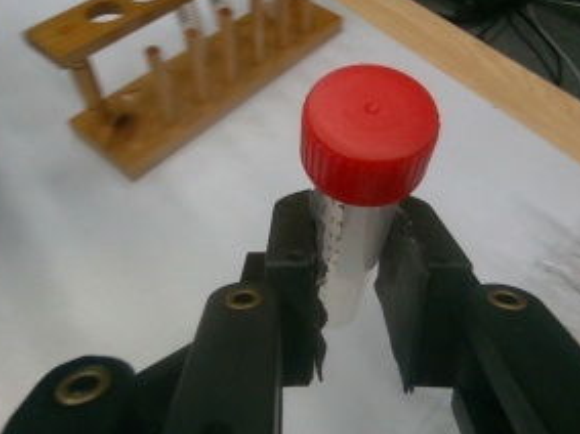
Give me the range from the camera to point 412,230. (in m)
Point 412,230 sits about 0.085 metres away.

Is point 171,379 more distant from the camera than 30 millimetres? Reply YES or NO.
YES

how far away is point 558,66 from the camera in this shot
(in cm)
It's roughly 140.3 centimetres from the lens.

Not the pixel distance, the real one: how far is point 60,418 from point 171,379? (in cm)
The distance is about 1.7 centimetres.

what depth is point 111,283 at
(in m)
Point 111,283 sits about 0.260 metres away.

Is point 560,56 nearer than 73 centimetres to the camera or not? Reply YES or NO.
NO

